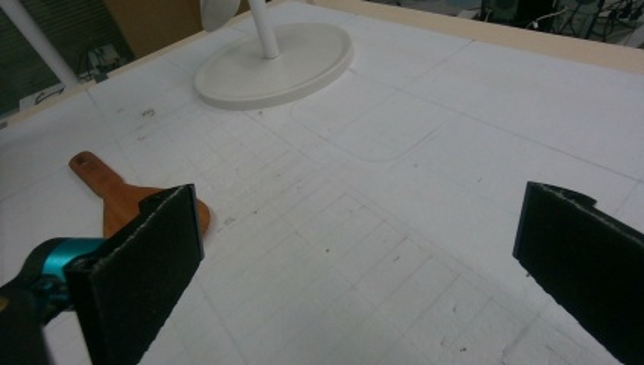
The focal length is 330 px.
- Distance of point [565, 53] relative to the spot seen at [114, 189] in inches?
- 18.5 inches
- For this image, determine the depth of point [526, 58]. (in inches)
- 13.2 inches
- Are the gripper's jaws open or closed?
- The gripper's jaws are wide open.
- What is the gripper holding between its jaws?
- Nothing
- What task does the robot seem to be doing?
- Unclear; perhaps about to pick something up
